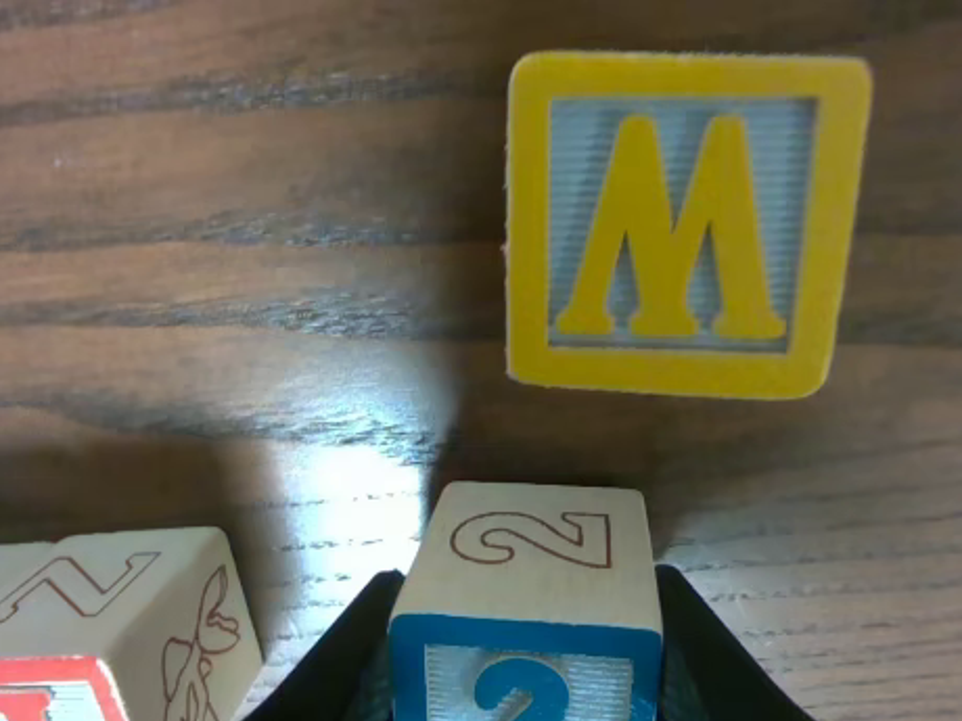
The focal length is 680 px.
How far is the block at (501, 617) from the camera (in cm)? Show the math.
Real span ≈ 3.0 cm
Endpoints: (392, 617), (659, 617)
Apparent span = 659 − 392 = 267 px
Depth = focal length × real span ÷ apparent span = 680 × 3.0 ÷ 267 = 7.6 cm
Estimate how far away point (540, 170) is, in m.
0.06
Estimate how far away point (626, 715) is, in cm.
7.6
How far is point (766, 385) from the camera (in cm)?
6.4
